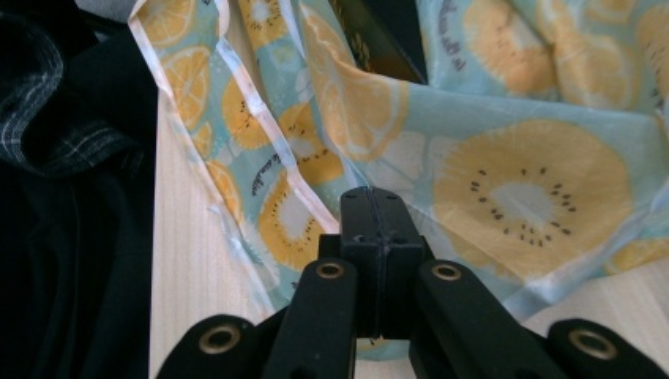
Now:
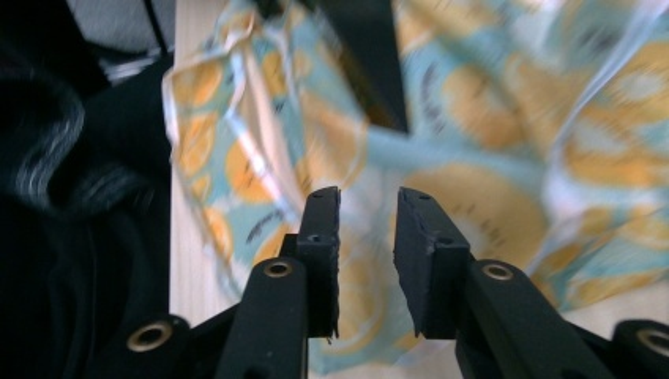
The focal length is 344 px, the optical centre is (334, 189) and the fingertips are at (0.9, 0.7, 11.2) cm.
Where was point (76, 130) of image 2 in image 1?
[55, 78]
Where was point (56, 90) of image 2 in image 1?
[30, 34]
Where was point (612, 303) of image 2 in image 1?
[646, 271]
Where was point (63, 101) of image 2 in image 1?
[40, 47]
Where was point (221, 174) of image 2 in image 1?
[220, 119]
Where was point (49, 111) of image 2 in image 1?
[25, 61]
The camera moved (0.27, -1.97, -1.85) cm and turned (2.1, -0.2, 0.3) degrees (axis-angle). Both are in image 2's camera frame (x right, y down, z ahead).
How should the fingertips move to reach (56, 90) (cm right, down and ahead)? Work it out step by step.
In image 1: (30, 34)
Lens distortion: small
Corrected for the turn = (30, 34) rotated by (-2.1, 0.2, -0.3) degrees = (36, 51)
Disparity in y = 51 - 90 = -39 px
Pixels from centre = 51 - 189 = -138 px
Depth = (focal length × move down - pixels from centre × move ahead) / disparity = (344 × (-1.97) - (-138) × (-1.85)) / (-39) = (-677.68 - 255.3) / (-39) = -932.98 / (-39) = 23.9 cm
Right of the camera ≈ -19.5 cm
Down from the camera ≈ -6.9 cm
Offset = (right, down, depth) - fingertips = (-19.5, -6.9, 23.9) - (0.9, 0.7, 11.2) = (-20.4, -7.6, 12.7) cm
Between the fingers? no
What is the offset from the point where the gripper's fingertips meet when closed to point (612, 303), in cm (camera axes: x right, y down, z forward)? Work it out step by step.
In image 1: (646, 271)
Lens distortion: small
Corrected for the turn = (646, 271) rotated by (-2.1, 0.2, -0.3) degrees = (652, 283)
Disparity in x = 652 - 612 = 40 px
Pixels from centre = 652 - 334 = 318 px
Depth = (focal length × move right - pixels from centre × move ahead) / disparity = (344 × 0.27 - 318 × (-1.85)) / 40 = (92.88 - (-588.3)) / 40 = 681.18 / 40 = 17.0 cm
Right of the camera ≈ 13.9 cm
Down from the camera ≈ 5.7 cm
Offset = (right, down, depth) - fingertips = (13.9, 5.7, 17.0) - (0.9, 0.7, 11.2) = (13.0, 5.0, 5.8) cm
Between the fingers? no
